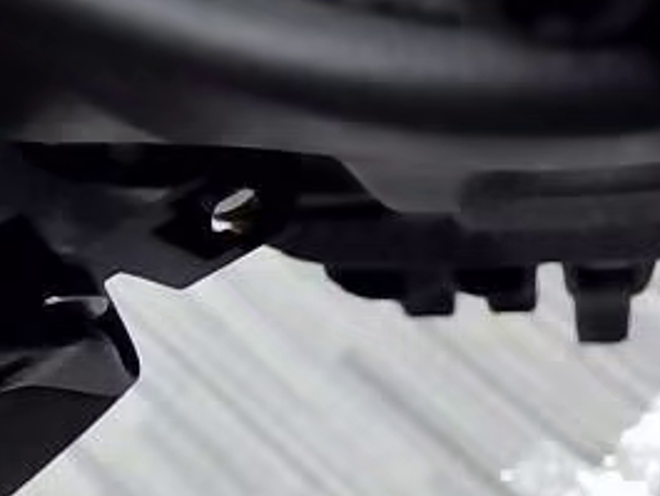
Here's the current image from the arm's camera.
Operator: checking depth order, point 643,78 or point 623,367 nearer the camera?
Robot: That's point 643,78.
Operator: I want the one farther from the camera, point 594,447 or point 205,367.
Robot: Point 205,367 is the more distant one.
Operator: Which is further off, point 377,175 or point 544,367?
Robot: Point 544,367 sits farther back.
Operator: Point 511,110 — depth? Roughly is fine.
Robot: Around 0.05m.
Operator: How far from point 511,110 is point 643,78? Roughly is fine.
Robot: The distance is about 0.01m.
